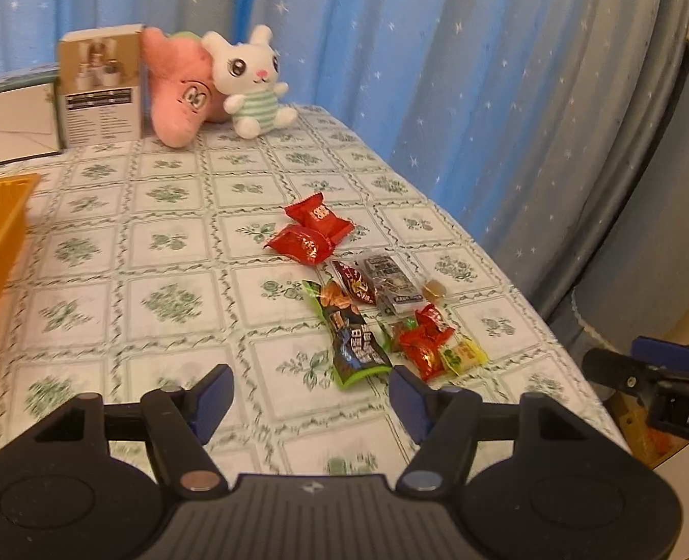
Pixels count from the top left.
[INFO] additional distance the pink plush at pixel (179, 89) beyond the grey packet at pixel (390, 281): 143 mm
[INFO] the small brown sweet at pixel (435, 289) range from camera: 376 mm
[INFO] depth of the brown carton at pixel (100, 84): 429 mm
[INFO] depth reading for the white bunny plush at pixel (253, 79): 514 mm
